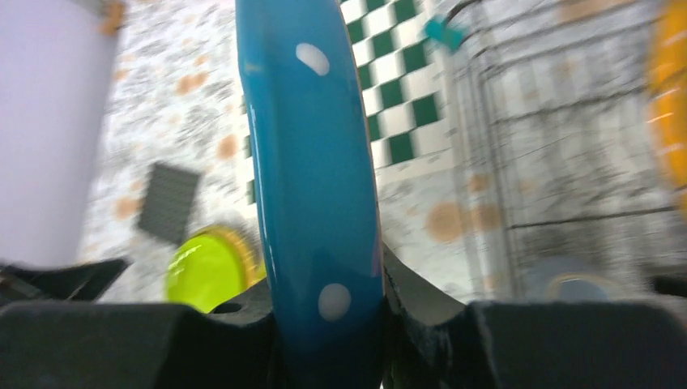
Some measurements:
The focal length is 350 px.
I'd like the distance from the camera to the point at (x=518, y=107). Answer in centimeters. Approximately 37.6 cm.
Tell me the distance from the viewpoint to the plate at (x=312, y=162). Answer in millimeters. Approximately 66 mm.
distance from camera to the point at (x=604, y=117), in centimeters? Approximately 33.9 cm.
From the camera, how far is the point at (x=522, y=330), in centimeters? Approximately 3.2 cm.
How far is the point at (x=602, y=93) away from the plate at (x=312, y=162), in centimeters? Approximately 39.2 cm.
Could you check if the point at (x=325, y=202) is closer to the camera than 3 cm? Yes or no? No.
